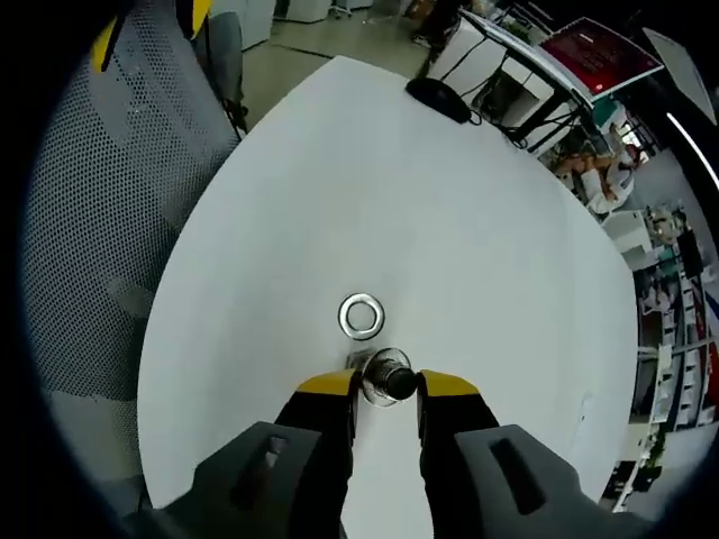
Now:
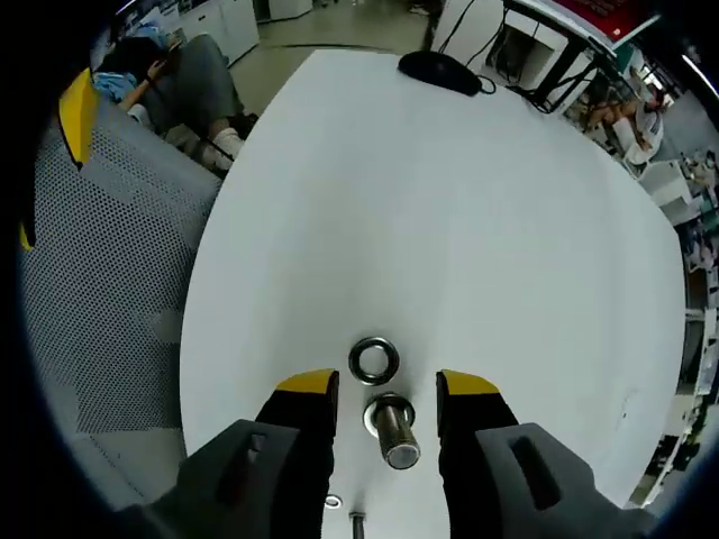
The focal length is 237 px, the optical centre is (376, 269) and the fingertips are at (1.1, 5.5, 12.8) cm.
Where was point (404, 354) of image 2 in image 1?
[388, 317]
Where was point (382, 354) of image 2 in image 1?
[371, 311]
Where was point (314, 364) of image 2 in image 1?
[300, 329]
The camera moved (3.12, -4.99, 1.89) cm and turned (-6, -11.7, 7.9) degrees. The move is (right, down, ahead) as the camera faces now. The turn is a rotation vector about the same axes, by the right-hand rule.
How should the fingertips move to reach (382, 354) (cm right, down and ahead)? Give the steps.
Same point in image 1: (371, 311)
Lens distortion: small
Without the rotation = (371, 311) rotated by (6, 11.7, -7.9) degrees = (424, 283)
Disparity in y = 283 − 354 = -71 px
Pixels from centre = 283 − 269 = 14 px
Depth = (focal length × move down − pixels from centre × move ahead) ÷ disparity = (237 × (-4.99) − 14 × 1.89) ÷ (-71) = (-1182.63 − 26.46) ÷ (-71) = -1209.09 ÷ (-71) = 17.0 cm
Right of the camera ≈ 0.5 cm
Down from the camera ≈ 6.4 cm
Offset = (right, down, depth) − fingertips = (0.5, 6.4, 17.0) − (1.1, 5.5, 12.8) = (-0.6, 0.9, 4.2) cm
If I closed now, would that point be between the fingertips? no
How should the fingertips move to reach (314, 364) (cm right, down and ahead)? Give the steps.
Same point in image 1: (300, 329)
Lens distortion: too large to triangulate
Depth by eye ≈ 16.0 cm
Right of the camera ≈ -4.6 cm
Down from the camera ≈ 7.0 cm
Offset = (right, down, depth) − fingertips = (-4.6, 7.0, 16.0) − (1.1, 5.5, 12.8) = (-5.7, 1.5, 3.2) cm
If I closed now, would that point be between the fingertips? no
